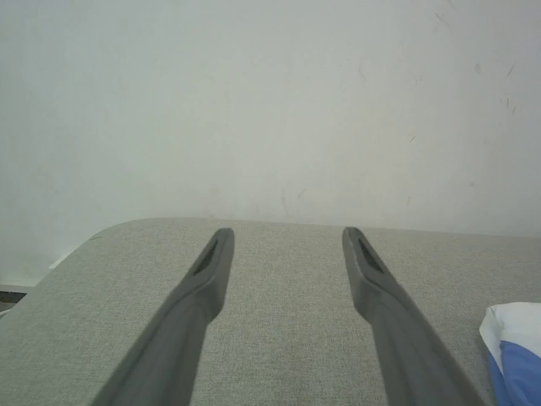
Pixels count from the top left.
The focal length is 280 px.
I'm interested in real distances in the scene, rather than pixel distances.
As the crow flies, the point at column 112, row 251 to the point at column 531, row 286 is 52.8 cm.
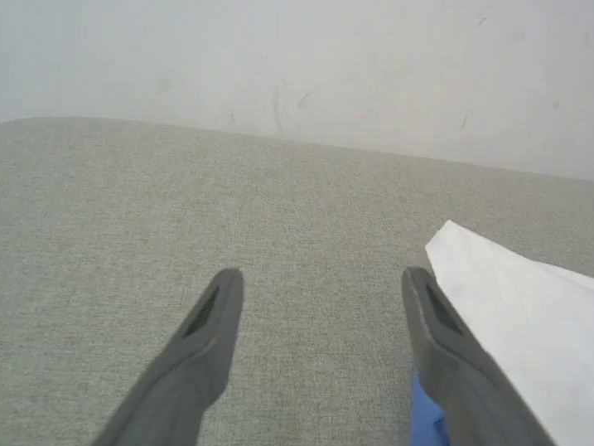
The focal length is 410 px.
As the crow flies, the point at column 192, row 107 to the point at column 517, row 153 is 47.5 cm.
